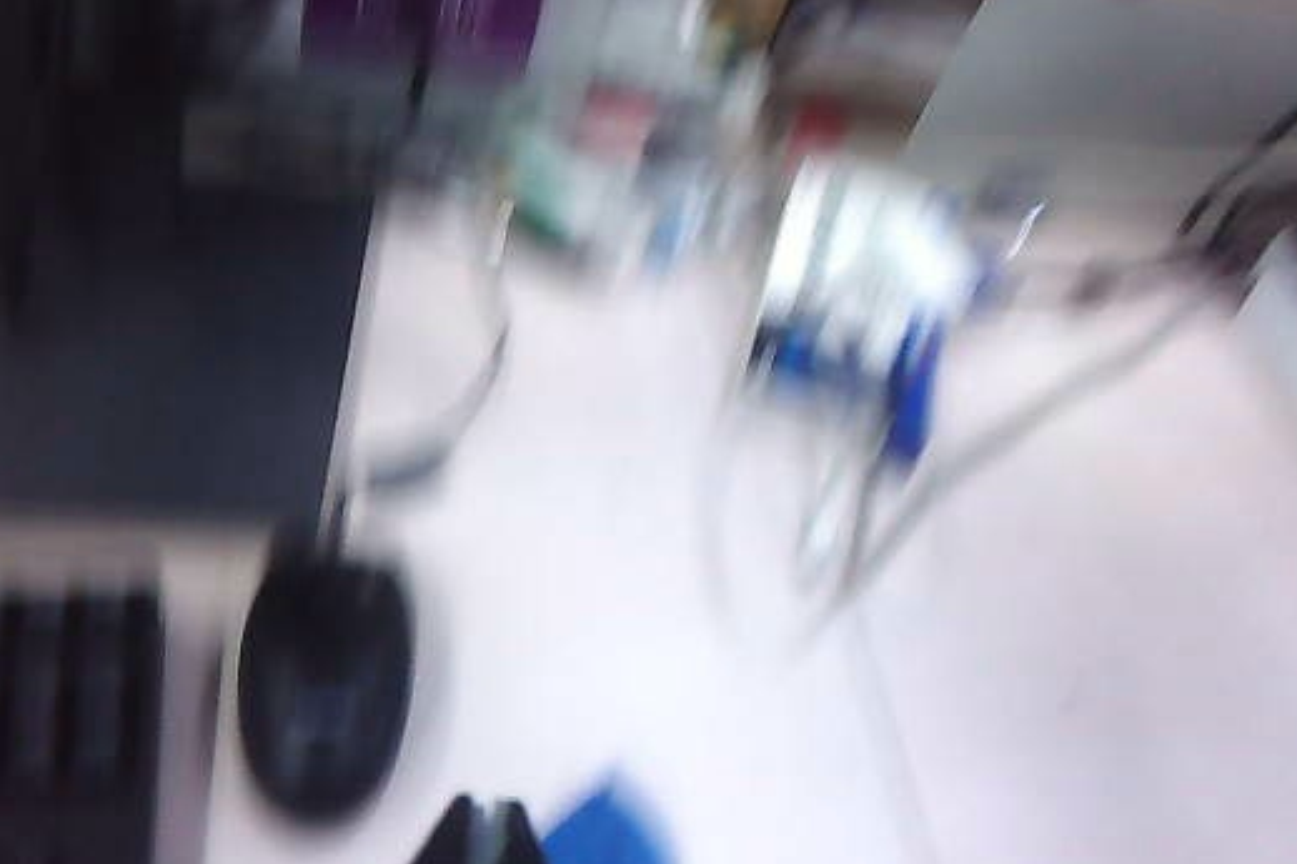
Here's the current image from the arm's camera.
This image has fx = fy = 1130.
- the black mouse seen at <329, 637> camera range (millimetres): 410
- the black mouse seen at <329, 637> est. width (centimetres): 6
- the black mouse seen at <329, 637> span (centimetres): 9
